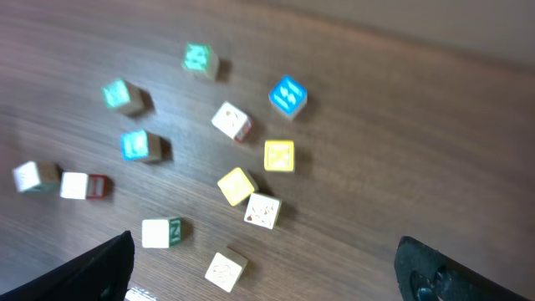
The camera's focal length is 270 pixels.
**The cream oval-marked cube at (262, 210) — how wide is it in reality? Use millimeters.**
32

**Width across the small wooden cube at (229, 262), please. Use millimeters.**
32

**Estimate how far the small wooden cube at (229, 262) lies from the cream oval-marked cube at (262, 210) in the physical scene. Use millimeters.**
64

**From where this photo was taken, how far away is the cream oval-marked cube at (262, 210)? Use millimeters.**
280

